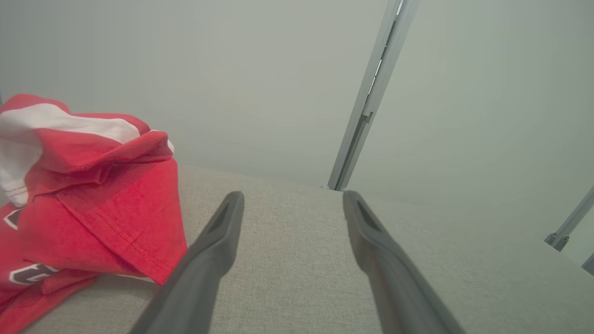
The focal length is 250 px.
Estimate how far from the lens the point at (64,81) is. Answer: 0.592 m
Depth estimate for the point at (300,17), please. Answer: 0.612 m
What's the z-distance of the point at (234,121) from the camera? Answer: 0.687 m
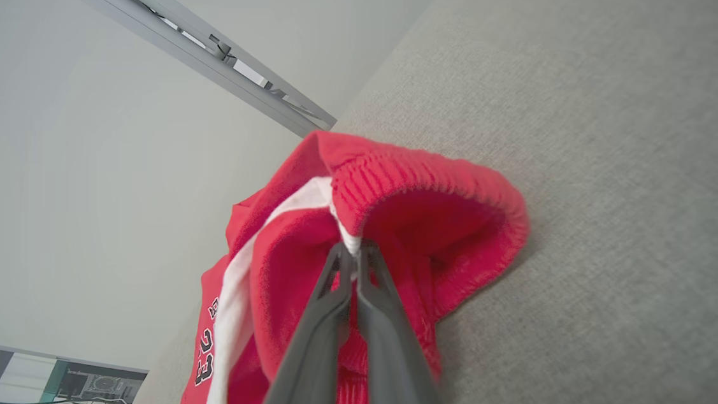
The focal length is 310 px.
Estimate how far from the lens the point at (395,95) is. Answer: 0.243 m
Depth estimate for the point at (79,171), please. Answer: 0.560 m
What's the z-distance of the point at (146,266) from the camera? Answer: 0.699 m
